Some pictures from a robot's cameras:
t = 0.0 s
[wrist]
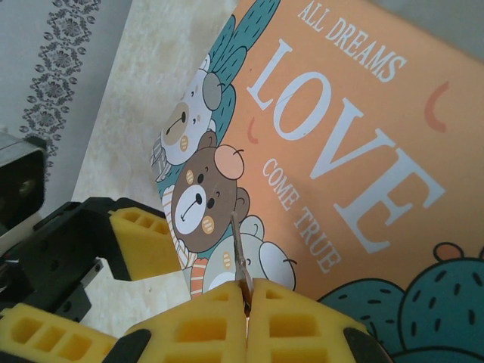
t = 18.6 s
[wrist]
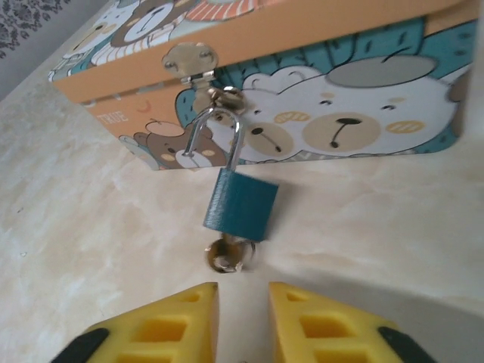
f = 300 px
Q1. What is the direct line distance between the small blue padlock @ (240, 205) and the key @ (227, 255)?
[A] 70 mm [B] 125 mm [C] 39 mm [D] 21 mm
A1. [D] 21 mm

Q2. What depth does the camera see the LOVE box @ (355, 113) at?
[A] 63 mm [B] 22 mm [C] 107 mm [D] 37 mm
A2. [C] 107 mm

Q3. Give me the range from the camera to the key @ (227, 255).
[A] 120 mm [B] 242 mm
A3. [A] 120 mm

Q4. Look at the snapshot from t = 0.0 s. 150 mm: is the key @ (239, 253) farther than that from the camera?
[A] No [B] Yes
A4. [A] No

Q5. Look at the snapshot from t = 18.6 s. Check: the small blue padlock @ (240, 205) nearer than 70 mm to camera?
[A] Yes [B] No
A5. [B] No

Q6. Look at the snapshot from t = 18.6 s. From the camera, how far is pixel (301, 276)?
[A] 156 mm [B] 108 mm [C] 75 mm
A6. [B] 108 mm

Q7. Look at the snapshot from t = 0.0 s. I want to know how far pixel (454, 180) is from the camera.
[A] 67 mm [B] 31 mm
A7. [A] 67 mm

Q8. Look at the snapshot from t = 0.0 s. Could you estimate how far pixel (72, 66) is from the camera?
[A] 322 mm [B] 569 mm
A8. [B] 569 mm

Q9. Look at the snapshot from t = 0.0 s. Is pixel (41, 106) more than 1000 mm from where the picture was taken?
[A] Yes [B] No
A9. [B] No

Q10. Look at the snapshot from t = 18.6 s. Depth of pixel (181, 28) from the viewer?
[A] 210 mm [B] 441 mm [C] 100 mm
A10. [C] 100 mm

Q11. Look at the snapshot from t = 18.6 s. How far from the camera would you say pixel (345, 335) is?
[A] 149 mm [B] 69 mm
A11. [B] 69 mm

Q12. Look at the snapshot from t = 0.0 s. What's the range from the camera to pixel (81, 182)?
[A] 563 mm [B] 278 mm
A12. [A] 563 mm

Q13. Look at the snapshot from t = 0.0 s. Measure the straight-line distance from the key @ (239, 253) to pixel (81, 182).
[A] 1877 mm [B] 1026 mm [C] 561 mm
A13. [C] 561 mm

